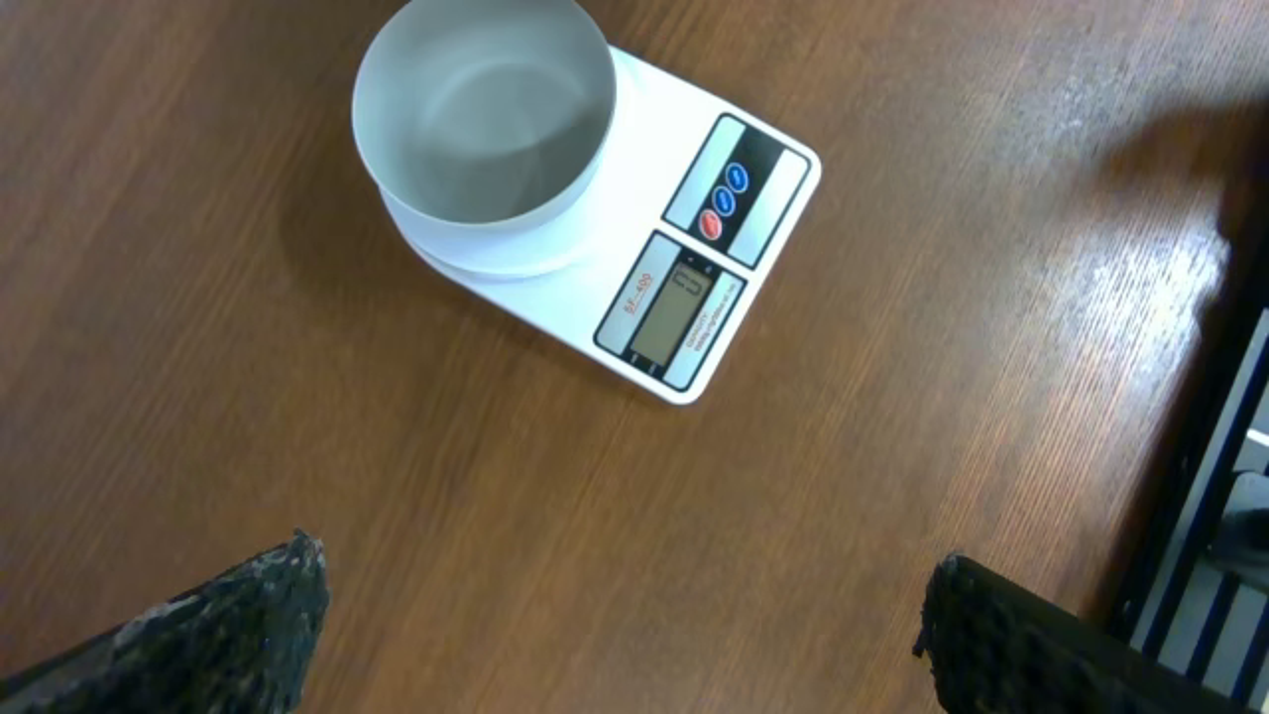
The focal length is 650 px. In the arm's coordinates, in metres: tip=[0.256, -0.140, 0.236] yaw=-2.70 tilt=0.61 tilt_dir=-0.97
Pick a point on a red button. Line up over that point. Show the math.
Red button: pixel (710, 225)
Spot straight below the gripper: (684, 493)
Error right in the picture ≈ 0.014 m
Error up in the picture ≈ 0.138 m
Picture right, in the arm's axes = (cos(yaw), sin(yaw)) = (cos(-2.70), sin(-2.70)) = (-0.904, -0.427)
Picture up, in the arm's axes = (-sin(yaw), cos(yaw)) = (0.427, -0.904)
Move = error right × picture right + error up × picture up = 0.014 × (-0.904, -0.427) + 0.138 × (0.427, -0.904) = (0.046, -0.131) m
Target = tip + move = (0.256, -0.140) + (0.046, -0.131) = (0.302, -0.271) m
Length of the move = √(0.046² + (-0.131)²) = 0.139 m
Lined up already (within 0.02 m)? 0.139 ≥ 0.02, so no
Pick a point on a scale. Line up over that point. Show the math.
Scale: pixel (631, 278)
Spot straight below the gripper: (684, 493)
Error right in the picture ≈ -0.027 m
Error up in the picture ≈ 0.109 m
Picture right, in the arm's axes = (cos(yaw), sin(yaw)) = (cos(-2.70), sin(-2.70)) = (-0.904, -0.427)
Picture up, in the arm's axes = (-sin(yaw), cos(yaw)) = (0.427, -0.904)
Move = error right × picture right + error up × picture up = -0.027 × (-0.904, -0.427) + 0.109 × (0.427, -0.904) = (0.071, -0.087) m
Target = tip + move = (0.256, -0.140) + (0.071, -0.087) = (0.327, -0.227) m
Length of the move = √(0.071² + (-0.087)²) = 0.112 m
Lined up already (within 0.02 m)? 0.112 ≥ 0.02, so no
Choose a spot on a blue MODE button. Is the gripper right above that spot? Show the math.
Blue MODE button: pixel (738, 177)
Spot straight below the gripper: (684, 493)
Error right in the picture ≈ 0.029 m
Error up in the picture ≈ 0.163 m
Picture right, in the arm's axes = (cos(yaw), sin(yaw)) = (cos(-2.70), sin(-2.70)) = (-0.904, -0.427)
Picture up, in the arm's axes = (-sin(yaw), cos(yaw)) = (0.427, -0.904)
Move = error right × picture right + error up × picture up = 0.029 × (-0.904, -0.427) + 0.163 × (0.427, -0.904) = (0.043, -0.160) m
Target = tip + move = (0.256, -0.140) + (0.043, -0.160) = (0.299, -0.300) m
Length of the move = √(0.043² + (-0.160)²) = 0.166 m
Lined up (within 0.02 m)? 0.166 ≥ 0.02, so no
